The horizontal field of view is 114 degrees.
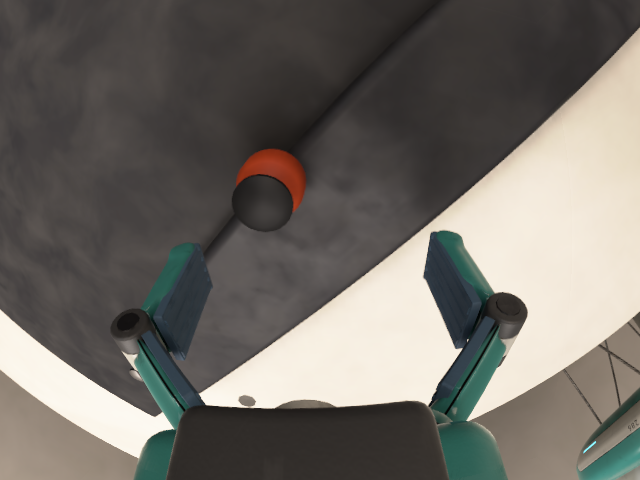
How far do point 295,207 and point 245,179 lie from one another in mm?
31

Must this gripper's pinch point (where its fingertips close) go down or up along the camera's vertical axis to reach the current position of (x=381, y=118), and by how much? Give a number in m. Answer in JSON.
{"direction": "up", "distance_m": 0.062}

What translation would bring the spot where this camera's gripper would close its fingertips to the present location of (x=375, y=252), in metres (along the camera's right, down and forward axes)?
(0.032, -0.002, 0.035)

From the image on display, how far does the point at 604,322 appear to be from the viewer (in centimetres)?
23.2

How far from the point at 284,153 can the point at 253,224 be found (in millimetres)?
36

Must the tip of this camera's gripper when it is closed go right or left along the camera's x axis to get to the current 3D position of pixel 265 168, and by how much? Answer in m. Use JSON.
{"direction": "left", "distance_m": 0.022}

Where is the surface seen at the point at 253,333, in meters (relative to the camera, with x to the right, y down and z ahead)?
(-0.047, 0.065, 0.215)

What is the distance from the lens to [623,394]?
36.55 inches

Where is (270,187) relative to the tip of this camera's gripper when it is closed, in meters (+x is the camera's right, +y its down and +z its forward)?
(-0.017, -0.029, -0.013)

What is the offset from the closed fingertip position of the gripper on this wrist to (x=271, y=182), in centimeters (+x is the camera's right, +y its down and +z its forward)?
(-1.7, -3.1, -1.3)

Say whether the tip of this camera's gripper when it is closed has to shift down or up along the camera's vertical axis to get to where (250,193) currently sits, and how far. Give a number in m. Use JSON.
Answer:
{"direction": "up", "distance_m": 0.027}

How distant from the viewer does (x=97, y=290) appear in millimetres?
226

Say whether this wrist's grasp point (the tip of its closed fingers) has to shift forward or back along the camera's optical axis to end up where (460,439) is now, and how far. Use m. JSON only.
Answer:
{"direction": "back", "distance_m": 0.090}

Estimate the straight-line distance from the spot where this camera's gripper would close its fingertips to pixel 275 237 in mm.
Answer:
41

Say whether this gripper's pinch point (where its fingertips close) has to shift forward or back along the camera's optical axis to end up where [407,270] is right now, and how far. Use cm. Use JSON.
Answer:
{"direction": "forward", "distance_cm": 6.9}

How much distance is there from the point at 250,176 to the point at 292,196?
0.076ft

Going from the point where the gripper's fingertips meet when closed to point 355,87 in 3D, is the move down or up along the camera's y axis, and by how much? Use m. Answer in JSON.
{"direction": "up", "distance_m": 0.074}

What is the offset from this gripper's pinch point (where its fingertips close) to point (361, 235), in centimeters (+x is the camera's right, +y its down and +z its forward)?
(2.3, -1.1, 3.0)

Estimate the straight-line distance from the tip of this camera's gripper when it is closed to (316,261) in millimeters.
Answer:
41

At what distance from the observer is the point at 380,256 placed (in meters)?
0.173
